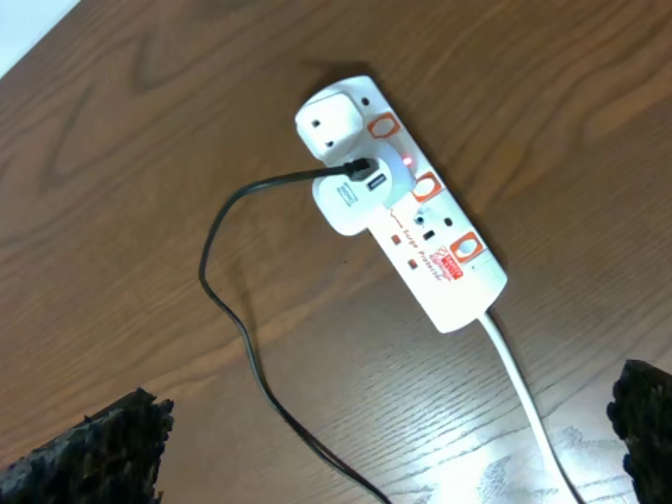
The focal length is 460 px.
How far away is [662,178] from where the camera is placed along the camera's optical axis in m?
0.310

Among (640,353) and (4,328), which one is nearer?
(640,353)

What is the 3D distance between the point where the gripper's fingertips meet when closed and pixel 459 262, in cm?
25.3

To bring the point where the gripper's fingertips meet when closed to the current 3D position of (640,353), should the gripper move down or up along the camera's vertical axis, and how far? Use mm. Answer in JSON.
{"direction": "down", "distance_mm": 43}

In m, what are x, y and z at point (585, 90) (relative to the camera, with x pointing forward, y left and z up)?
(0.319, -0.184, 0.119)

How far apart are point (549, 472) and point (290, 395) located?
0.225 metres

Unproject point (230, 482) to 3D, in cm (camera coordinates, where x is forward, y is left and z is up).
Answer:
(43.8, 9.9, -21.8)

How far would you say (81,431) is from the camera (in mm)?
77

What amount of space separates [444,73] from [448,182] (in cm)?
8.4

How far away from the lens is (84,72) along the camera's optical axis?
1.407 ft

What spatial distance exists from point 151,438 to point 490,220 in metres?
0.305

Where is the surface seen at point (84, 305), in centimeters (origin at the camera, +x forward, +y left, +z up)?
(45.9, 24.4, -5.2)

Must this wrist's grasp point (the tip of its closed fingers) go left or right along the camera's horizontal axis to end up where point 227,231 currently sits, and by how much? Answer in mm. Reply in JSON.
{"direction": "left", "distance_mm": 102}

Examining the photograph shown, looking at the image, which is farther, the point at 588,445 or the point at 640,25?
the point at 588,445

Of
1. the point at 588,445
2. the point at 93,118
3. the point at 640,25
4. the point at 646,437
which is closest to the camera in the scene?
the point at 646,437

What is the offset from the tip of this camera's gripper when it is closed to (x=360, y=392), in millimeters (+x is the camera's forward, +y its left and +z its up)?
(296, -15, -86)

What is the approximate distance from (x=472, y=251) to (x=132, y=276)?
31.3cm

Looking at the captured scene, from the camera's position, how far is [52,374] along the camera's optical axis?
480 millimetres

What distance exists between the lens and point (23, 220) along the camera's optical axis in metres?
0.467

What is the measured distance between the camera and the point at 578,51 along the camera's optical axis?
317 millimetres

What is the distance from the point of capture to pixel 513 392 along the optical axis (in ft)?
1.165

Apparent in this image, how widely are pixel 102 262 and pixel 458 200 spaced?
0.336 m

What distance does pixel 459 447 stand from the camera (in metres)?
0.372

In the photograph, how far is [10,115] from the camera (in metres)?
0.457

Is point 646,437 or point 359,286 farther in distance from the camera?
point 359,286

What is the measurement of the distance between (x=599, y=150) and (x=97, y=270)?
452 millimetres

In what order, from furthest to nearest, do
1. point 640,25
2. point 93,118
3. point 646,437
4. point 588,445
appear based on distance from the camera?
point 93,118 → point 588,445 → point 640,25 → point 646,437
